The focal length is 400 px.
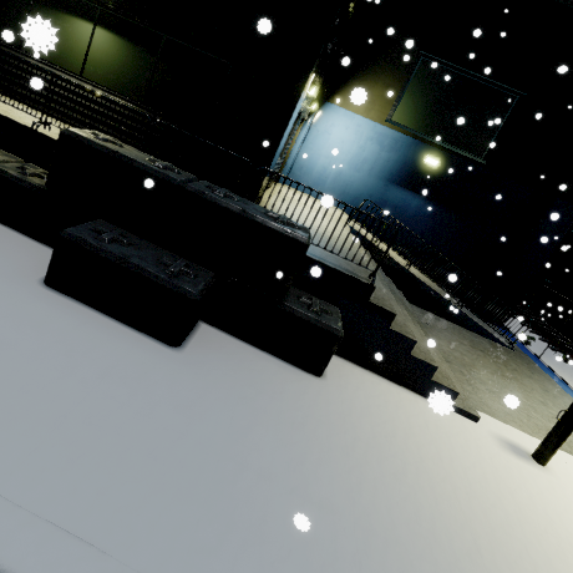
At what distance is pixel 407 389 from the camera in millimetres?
7197

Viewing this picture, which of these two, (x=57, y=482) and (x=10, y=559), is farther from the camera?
(x=57, y=482)

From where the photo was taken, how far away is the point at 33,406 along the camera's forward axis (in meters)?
3.34

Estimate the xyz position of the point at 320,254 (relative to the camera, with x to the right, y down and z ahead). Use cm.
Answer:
(56, -59, 706)

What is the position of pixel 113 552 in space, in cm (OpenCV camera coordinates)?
(-116, 175, 275)

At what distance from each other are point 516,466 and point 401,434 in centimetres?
203

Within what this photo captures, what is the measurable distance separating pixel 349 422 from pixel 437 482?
45.2 inches

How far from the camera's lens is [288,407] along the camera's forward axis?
5.12 m

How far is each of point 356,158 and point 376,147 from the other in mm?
833

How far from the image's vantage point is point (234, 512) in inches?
137

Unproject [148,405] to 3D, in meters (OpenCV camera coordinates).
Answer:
(-1.39, 1.17, 4.00)

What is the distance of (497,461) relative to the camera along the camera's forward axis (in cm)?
643

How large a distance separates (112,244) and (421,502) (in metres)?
4.65

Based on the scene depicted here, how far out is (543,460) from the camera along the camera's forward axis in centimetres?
697

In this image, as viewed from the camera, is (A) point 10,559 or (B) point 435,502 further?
(B) point 435,502

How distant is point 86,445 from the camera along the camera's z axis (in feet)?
10.8

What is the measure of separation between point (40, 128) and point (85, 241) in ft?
11.0

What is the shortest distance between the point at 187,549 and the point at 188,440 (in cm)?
98

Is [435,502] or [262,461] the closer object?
[262,461]

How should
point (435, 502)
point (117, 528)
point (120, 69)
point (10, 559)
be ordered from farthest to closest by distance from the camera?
point (120, 69)
point (435, 502)
point (117, 528)
point (10, 559)

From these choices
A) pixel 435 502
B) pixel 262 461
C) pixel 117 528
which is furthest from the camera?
pixel 435 502

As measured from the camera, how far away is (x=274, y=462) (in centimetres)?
419

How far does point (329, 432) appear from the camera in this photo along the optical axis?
5.08m
